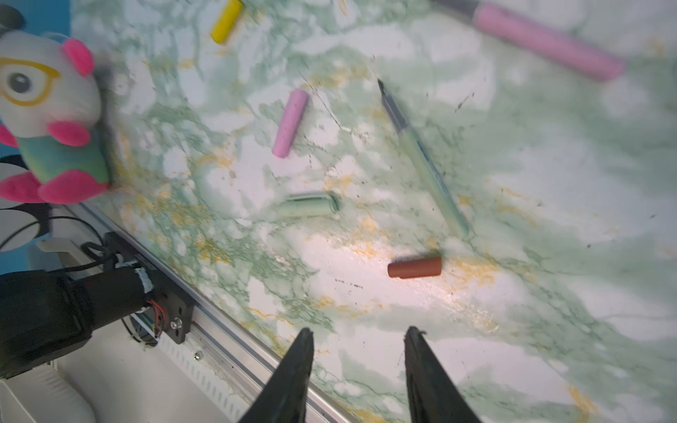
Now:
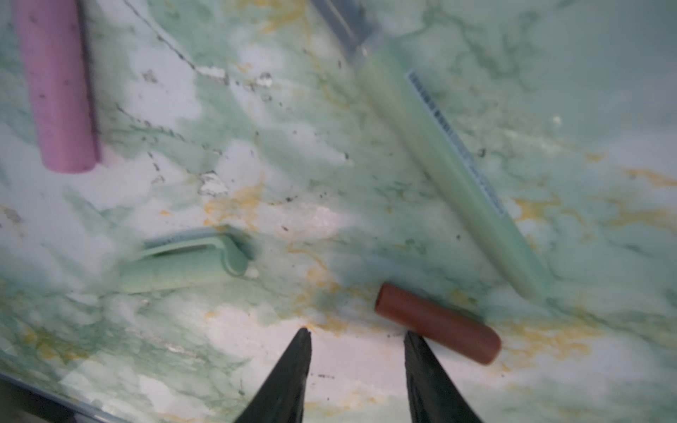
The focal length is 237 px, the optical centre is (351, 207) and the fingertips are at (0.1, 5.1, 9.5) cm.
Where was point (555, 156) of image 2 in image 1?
[472, 178]
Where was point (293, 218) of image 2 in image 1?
[363, 191]
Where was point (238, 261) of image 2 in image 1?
[334, 207]
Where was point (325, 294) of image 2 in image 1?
[368, 233]
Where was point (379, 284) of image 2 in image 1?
[395, 230]
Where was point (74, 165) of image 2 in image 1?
[281, 154]
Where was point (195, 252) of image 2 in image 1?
[316, 200]
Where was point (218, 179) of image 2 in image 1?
[335, 170]
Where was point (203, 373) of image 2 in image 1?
[289, 278]
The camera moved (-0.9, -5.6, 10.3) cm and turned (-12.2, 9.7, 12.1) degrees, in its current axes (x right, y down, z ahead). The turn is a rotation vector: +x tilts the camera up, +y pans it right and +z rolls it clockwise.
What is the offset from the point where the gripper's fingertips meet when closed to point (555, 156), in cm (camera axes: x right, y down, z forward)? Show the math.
In image 1: (472, 178)
Lens distortion: small
With the camera's turn undone = (472, 178) rotated by (12.2, -9.7, -12.1) degrees = (417, 108)
Shift in x = 417 - 555 = -138 px
Pixels from centre = 417 - 351 = 66 px
Depth = (focal length * move right - pixels from centre * move ahead) / shift = (237 * (-0.9) - 66 * 10.3) / (-138) = (-213.3 - 679.8) / (-138) = -893.1 / (-138) = 6.5 cm
Right of the camera = (x - centre x) * depth / focal length = (555 - 351) * 6.5 / 237 = 5.6 cm
Down from the camera = (y - centre y) * depth / focal length = (156 - 207) * 6.5 / 237 = -1.4 cm
From the fingertips = (right, down, depth) - fingertips = (5.6, -1.4, 6.5) - (0.1, 5.1, 9.5) = (5.5, -6.5, -3.0) cm
Between the fingers? no
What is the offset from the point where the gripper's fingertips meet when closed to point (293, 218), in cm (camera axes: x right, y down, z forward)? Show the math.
In image 1: (363, 191)
Lens distortion: small
With the camera's turn undone = (363, 191) rotated by (12.2, -9.7, -12.1) degrees = (313, 141)
Shift in y = 141 - 218 = -77 px
Pixels from centre = 141 - 207 = -66 px
Depth = (focal length * move down - pixels from centre * move ahead) / shift = (237 * (-5.6) - (-66) * 10.3) / (-77) = (-1327.2 - (-679.8)) / (-77) = -647.4 / (-77) = 8.4 cm
Right of the camera = (x - centre x) * depth / focal length = (293 - 351) * 8.4 / 237 = -2.1 cm
Down from the camera = (y - centre y) * depth / focal length = (218 - 207) * 8.4 / 237 = 0.4 cm
From the fingertips = (right, down, depth) - fingertips = (-2.1, 0.4, 8.4) - (0.1, 5.1, 9.5) = (-2.2, -4.7, -1.1) cm
Between the fingers? no
